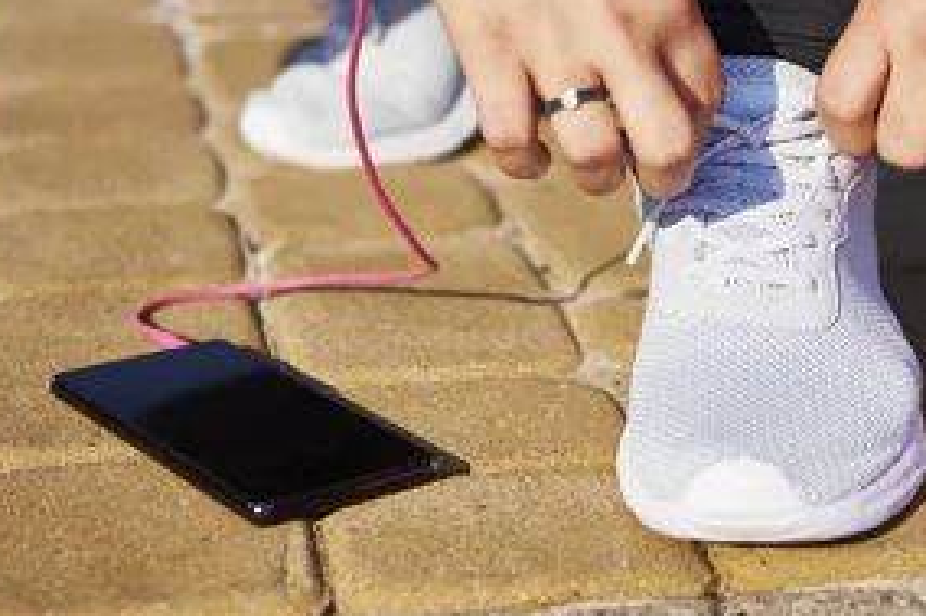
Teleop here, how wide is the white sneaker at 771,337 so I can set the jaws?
Roughly 8.2 centimeters
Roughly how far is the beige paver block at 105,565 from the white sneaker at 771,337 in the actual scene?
Roughly 21.8 centimeters
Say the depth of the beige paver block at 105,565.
Roughly 91.4 centimeters
